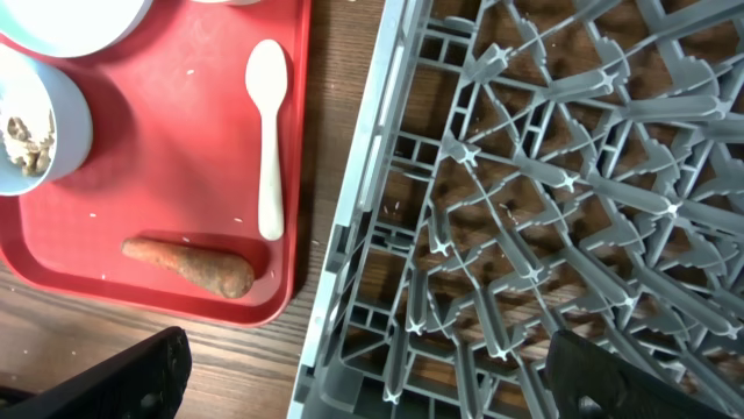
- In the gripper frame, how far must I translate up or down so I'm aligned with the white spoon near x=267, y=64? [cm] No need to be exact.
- Up: 5 cm.
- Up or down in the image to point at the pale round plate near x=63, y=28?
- Up.
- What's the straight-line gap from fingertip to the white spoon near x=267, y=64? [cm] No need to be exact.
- 26 cm.
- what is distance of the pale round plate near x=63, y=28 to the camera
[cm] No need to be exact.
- 31 cm.
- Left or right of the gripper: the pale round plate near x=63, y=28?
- Left.
